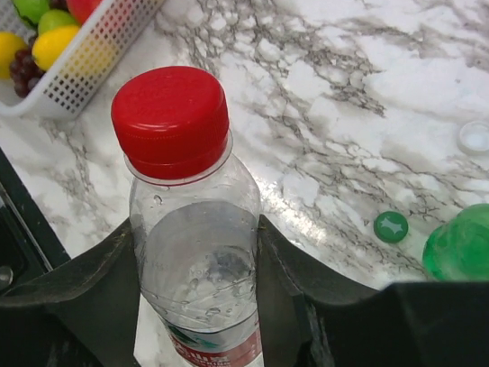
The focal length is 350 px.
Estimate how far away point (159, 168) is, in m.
0.096
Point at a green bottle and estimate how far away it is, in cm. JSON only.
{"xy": [462, 248], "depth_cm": 23.4}
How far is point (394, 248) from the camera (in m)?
0.336
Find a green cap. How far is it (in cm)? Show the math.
Pixel: (390, 225)
Edge pixels: (379, 215), (402, 238)
Apparent size = √((402 - 379)² + (238 - 215)²) = 33 px
Physical size ≈ 2.9 cm
Distance from the camera = focal length × physical size / apparent size = 350 × 2.9 / 33 = 30.8 cm
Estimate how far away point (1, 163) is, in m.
0.539
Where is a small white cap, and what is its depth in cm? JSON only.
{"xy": [478, 135], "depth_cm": 34.4}
